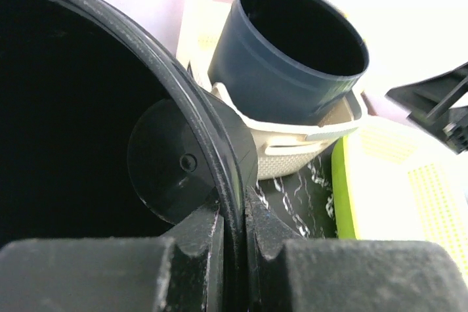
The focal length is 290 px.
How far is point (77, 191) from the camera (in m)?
0.192
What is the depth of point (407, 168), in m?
0.699
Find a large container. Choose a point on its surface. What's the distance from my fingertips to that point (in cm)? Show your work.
Where the fingertips would meet: at (235, 193), depth ≈ 14.9 cm
Large container: at (290, 62), depth ≈ 34.8 cm
Forward = object depth - fingertip depth = 34.8 - 14.9 = 19.9 cm
Right of the fingertips ≈ 6.4 cm
Down from the fingertips ≈ -13.5 cm
Straight-line distance = √(forward² + right² + down²) = √(19.9² + 6.4² + (-13.5)²) = 24.9 cm
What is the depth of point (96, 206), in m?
0.193
